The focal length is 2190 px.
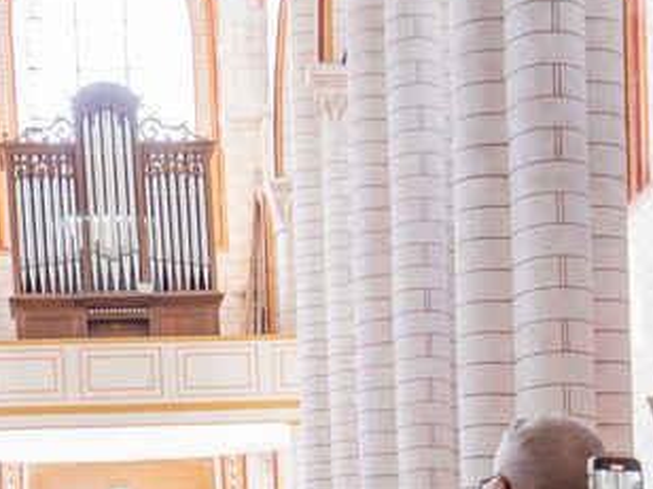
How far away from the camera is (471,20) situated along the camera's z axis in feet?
38.7

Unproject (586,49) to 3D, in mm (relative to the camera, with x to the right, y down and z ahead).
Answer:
(1376, -1033, 11581)

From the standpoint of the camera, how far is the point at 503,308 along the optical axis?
38.6 feet

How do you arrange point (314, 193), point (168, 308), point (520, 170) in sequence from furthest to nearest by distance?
point (168, 308) → point (314, 193) → point (520, 170)

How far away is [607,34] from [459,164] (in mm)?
1062

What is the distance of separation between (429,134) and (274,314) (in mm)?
12436

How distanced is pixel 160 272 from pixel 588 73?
52.4ft

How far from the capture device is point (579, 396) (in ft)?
35.8

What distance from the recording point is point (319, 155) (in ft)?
71.8

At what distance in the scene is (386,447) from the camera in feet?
58.1

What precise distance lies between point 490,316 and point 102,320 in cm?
1547

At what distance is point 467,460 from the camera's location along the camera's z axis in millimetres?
12090

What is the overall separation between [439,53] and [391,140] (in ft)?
2.73

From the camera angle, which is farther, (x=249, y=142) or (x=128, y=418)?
(x=249, y=142)

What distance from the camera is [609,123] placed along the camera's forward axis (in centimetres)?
1148

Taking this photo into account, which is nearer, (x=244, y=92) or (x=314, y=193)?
(x=314, y=193)

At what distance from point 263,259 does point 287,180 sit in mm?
2575

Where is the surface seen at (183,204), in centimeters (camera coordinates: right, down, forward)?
(-180, -51, 2740)

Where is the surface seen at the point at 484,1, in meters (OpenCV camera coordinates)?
(0.85, -1.32, 11.78)

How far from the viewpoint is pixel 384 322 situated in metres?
17.9

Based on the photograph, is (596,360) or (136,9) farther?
(136,9)

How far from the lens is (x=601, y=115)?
11495 millimetres

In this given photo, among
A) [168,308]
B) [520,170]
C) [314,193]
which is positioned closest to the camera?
[520,170]
